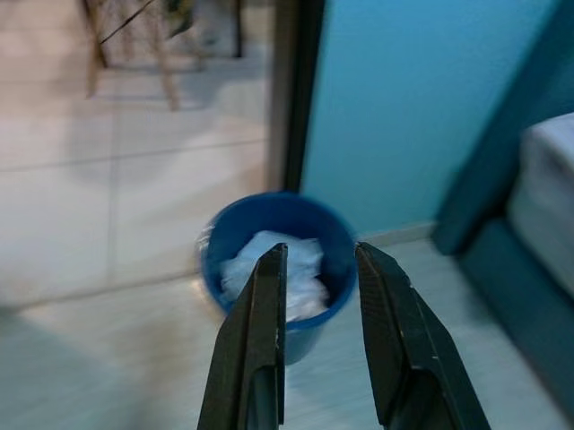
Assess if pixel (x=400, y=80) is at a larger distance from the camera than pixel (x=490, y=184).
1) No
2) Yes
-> 1
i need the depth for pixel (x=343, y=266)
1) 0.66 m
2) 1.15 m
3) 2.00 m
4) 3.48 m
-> 1
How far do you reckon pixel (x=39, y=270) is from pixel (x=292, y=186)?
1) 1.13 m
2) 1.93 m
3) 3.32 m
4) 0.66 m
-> 4
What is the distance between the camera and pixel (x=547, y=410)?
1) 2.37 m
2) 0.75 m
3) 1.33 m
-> 2
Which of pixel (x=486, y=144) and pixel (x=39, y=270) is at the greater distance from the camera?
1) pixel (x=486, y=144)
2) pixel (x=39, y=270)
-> 2
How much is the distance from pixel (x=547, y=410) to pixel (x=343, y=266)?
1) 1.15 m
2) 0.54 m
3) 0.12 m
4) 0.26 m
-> 2
